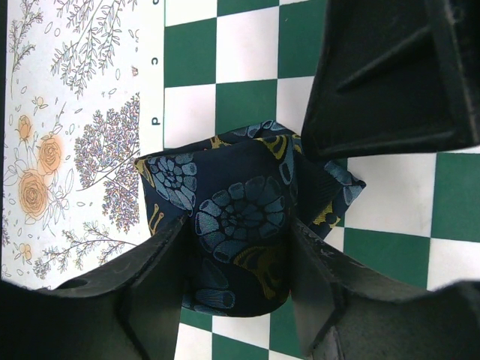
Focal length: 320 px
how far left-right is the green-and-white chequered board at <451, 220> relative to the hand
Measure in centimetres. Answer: Looks like 9.3 centimetres to the right.
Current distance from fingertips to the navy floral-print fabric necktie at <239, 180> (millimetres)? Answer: Around 37 millimetres, I'd say.
